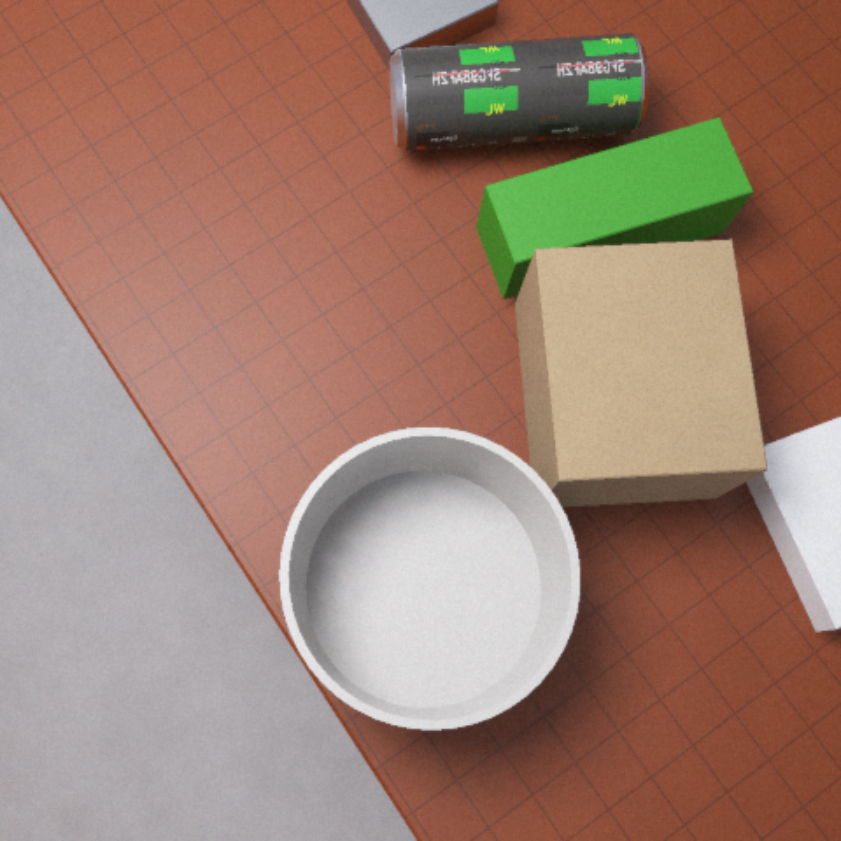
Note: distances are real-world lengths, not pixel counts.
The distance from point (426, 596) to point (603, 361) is 6 inches.
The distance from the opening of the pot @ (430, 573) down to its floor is 2 inches.
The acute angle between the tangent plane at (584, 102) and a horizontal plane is 48 deg.
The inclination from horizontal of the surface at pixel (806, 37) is 0 deg.
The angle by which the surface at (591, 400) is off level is 0 deg.
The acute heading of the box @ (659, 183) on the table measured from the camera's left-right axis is 19 deg.
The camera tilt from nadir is 15 deg.
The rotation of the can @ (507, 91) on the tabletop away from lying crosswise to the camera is 5 deg.
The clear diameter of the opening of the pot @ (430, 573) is 5 inches.
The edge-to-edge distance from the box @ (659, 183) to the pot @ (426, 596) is 4 inches.
